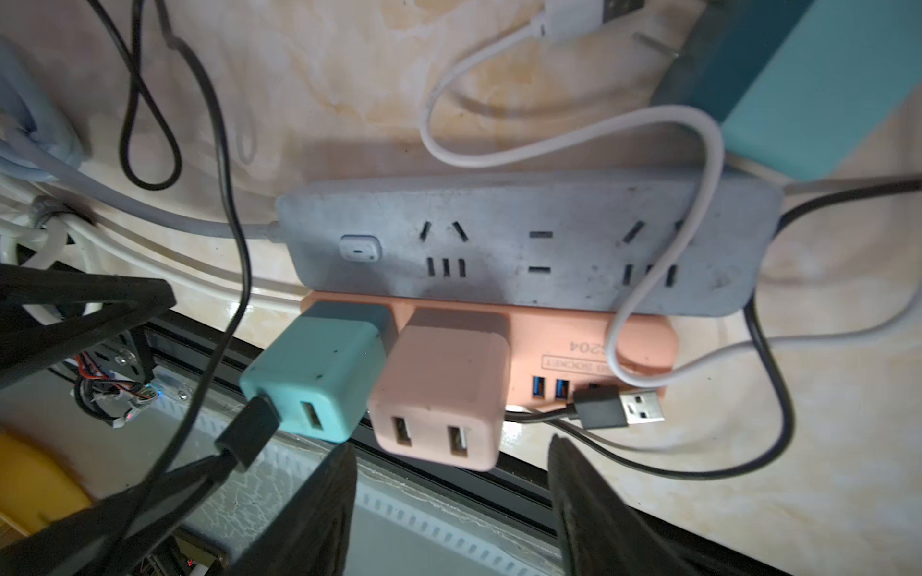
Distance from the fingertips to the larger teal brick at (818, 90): 0.13 metres.
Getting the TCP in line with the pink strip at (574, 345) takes 0.05 metres right and 0.01 metres up.
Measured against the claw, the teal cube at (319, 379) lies left.
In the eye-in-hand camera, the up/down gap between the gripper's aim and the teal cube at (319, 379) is 0.01 metres up.
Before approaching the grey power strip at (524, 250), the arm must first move 0.03 metres right and 0.04 metres up.
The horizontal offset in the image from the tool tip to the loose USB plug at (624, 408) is 0.07 metres right.
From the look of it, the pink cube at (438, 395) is 0.10 metres from the camera.
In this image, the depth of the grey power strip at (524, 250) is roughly 0.12 metres.
